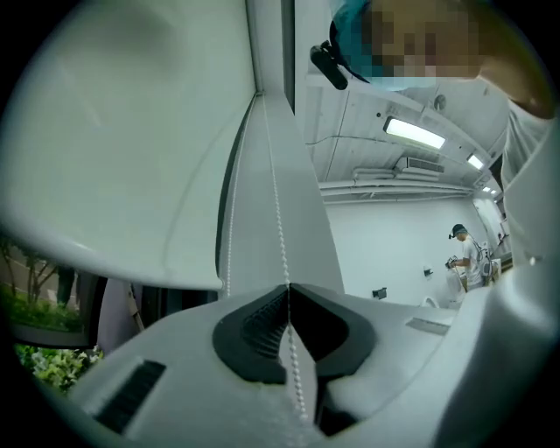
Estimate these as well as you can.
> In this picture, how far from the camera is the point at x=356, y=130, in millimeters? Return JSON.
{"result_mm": 1325}
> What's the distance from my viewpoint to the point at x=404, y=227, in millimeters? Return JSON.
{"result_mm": 1799}
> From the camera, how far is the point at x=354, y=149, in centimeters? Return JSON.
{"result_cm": 154.8}
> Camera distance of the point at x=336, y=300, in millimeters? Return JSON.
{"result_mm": 76}
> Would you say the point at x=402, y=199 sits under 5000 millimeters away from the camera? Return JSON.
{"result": true}
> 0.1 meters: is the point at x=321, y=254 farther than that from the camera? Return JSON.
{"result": true}
